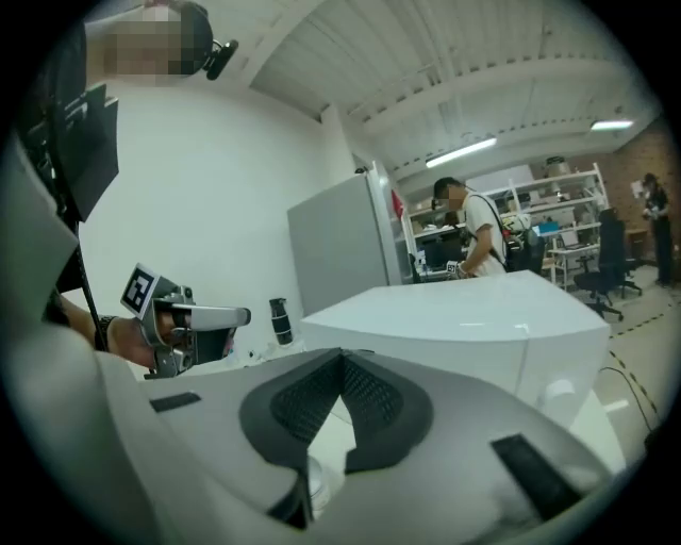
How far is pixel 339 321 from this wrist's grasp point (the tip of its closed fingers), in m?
0.178

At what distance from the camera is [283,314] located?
85.3 cm

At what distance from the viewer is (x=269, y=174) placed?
94.4 centimetres

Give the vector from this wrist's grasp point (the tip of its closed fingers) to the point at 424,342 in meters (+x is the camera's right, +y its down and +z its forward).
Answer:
(0.101, 0.028, 0.054)

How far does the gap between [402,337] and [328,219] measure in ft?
2.234

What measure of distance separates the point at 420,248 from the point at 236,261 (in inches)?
114.68

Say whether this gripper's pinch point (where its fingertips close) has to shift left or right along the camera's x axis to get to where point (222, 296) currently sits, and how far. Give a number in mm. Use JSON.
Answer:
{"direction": "left", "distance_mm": 572}

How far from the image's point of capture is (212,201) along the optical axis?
672mm

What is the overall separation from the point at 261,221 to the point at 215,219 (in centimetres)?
26.1

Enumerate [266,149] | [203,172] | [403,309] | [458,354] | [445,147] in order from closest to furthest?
[458,354]
[403,309]
[203,172]
[266,149]
[445,147]

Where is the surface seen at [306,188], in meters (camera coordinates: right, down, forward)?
(-0.267, -0.645, 1.172)

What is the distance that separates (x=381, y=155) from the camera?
2491 millimetres

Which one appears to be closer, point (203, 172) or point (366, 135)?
point (203, 172)

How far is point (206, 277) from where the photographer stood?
24.85 inches

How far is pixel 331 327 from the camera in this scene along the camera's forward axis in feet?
0.873

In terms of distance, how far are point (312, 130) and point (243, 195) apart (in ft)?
3.829

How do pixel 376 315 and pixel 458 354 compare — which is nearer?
pixel 458 354

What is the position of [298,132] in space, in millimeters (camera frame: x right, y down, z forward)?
(-391, -1276, 1184)

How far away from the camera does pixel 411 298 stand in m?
0.326

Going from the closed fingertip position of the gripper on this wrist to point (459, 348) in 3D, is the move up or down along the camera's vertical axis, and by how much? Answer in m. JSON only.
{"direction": "down", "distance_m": 0.028}

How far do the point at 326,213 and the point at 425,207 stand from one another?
9.270ft

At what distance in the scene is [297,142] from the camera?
115.7 cm

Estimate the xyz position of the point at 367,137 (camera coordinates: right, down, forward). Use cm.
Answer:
(36.1, -178.5, 177.6)

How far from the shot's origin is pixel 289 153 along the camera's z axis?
1084 mm

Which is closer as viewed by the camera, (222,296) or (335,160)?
(222,296)

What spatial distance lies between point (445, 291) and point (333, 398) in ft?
1.071

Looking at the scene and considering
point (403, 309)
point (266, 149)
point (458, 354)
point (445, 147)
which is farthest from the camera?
point (445, 147)
